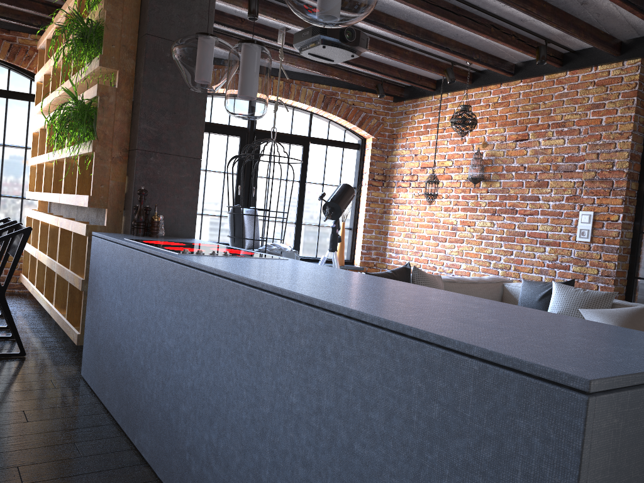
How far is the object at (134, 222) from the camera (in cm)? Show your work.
Opposite edges: (134, 205), (134, 235)
True span ≈ 17.1 cm
Span in the image = 235 − 205 = 30 px
Focal length ≈ 560 px
Depth = focal length × true span ÷ span in the image = 560 × 17.1 ÷ 30 = 319.2 cm
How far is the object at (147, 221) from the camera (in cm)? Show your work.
Opposite edges: (147, 206), (147, 236)
True span ≈ 17.8 cm
Span in the image = 236 − 206 = 30 px
Depth = focal length × true span ÷ span in the image = 560 × 17.8 ÷ 30 = 332.3 cm
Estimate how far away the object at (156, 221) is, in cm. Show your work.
Opposite edges: (157, 205), (154, 237)
True span ≈ 18.6 cm
Span in the image = √((157 − 154)² + (237 − 205)²) = 32 px
Depth = focal length × true span ÷ span in the image = 560 × 18.6 ÷ 32 = 325.5 cm
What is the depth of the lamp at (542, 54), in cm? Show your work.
Opposite edges: (544, 41), (544, 64)
True span ≈ 19.1 cm
Span in the image = 64 − 41 = 23 px
Depth = focal length × true span ÷ span in the image = 560 × 19.1 ÷ 23 = 465.0 cm
